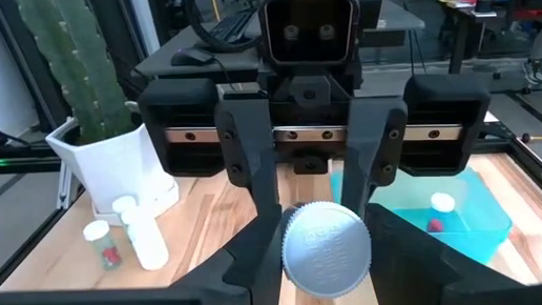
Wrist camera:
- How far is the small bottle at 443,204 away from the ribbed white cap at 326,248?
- About 35.7 cm
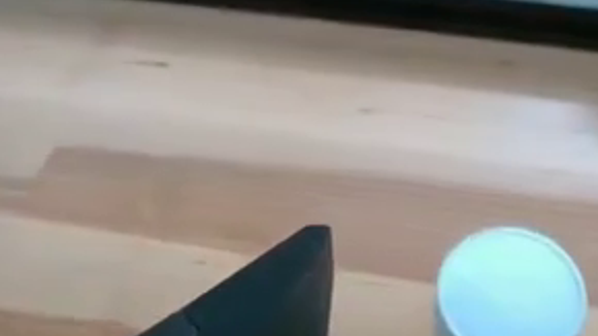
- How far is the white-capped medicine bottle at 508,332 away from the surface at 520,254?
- About 1.5 cm
